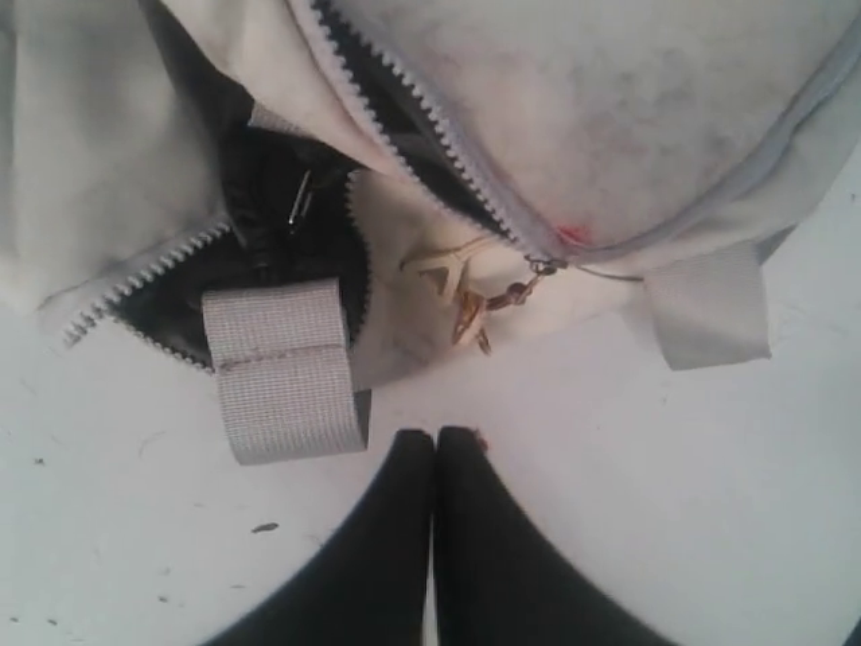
Wider than 1cm? I mean the grey strap @ (279, 337). Reply YES or NO.
YES.
